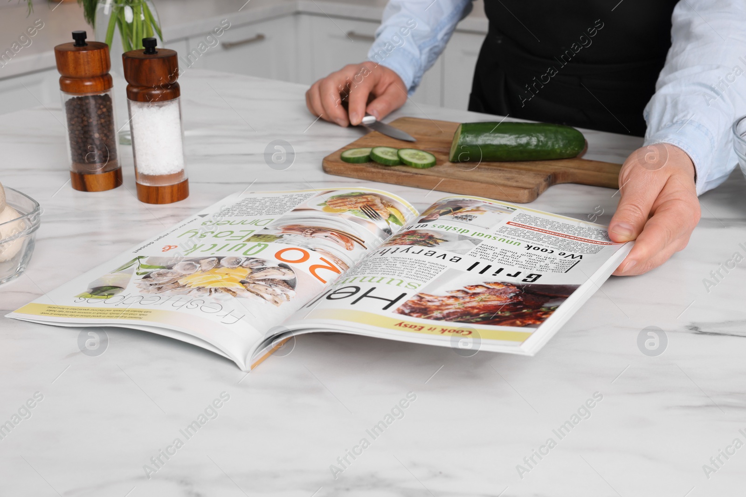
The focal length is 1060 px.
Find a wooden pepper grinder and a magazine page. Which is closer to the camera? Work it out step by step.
Wooden pepper grinder: at (156, 123), depth ~ 100.7 cm
Magazine page: at (228, 268), depth ~ 85.9 cm
Comparison: 85.9 < 100.7
Answer: magazine page
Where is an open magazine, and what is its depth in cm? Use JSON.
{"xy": [343, 272], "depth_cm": 87.3}
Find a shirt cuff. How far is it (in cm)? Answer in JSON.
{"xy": [692, 147], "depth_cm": 101.8}
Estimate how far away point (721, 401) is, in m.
0.755
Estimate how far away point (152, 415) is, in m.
0.740
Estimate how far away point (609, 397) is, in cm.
75.6
